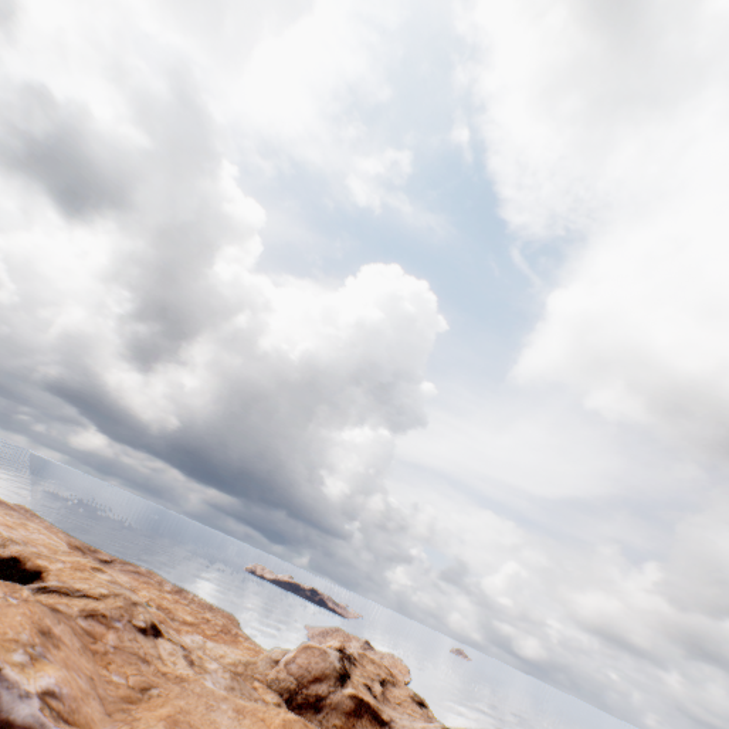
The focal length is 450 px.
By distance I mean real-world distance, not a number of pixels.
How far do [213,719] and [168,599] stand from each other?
95.3 ft

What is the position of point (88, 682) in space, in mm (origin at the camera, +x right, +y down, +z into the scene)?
(-12834, 14880, 19491)

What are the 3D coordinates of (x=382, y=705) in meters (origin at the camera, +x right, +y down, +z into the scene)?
(1.59, 32.75, 40.91)

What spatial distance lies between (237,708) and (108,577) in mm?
13878

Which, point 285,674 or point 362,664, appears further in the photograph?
point 362,664

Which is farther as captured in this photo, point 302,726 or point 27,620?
point 302,726

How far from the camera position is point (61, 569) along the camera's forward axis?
29029 millimetres

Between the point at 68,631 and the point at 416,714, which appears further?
the point at 416,714

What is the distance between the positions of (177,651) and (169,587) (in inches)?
993

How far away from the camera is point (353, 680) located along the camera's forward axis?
133 feet

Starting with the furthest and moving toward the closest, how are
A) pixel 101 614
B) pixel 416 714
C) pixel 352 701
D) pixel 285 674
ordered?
1. pixel 416 714
2. pixel 285 674
3. pixel 352 701
4. pixel 101 614

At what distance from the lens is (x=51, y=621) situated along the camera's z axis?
20315 millimetres

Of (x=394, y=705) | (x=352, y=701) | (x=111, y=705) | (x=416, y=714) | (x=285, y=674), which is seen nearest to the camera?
(x=111, y=705)

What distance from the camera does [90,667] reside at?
2100cm

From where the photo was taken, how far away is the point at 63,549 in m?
38.0

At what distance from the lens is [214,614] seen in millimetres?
51049

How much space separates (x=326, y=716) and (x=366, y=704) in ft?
11.5

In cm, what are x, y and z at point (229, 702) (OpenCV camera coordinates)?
(-827, 2065, 2570)

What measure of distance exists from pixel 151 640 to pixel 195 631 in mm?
19133

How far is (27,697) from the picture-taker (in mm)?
15114

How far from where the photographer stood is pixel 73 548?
45.3 meters

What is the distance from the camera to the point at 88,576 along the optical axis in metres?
29.7

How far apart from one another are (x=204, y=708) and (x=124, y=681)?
189 inches
